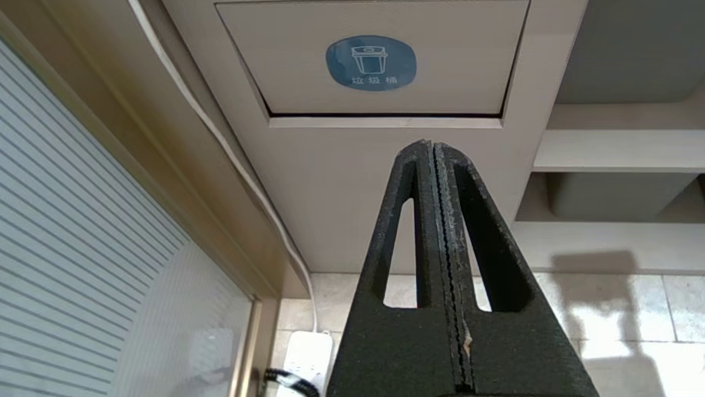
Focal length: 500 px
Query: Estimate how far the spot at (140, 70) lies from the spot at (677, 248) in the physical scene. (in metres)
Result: 1.089
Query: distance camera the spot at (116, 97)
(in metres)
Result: 0.538
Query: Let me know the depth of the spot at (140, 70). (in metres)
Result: 0.521
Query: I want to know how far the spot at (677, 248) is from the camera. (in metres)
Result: 1.054
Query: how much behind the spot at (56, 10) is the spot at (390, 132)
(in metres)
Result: 0.220
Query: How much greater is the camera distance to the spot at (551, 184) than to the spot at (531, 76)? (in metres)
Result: 0.541
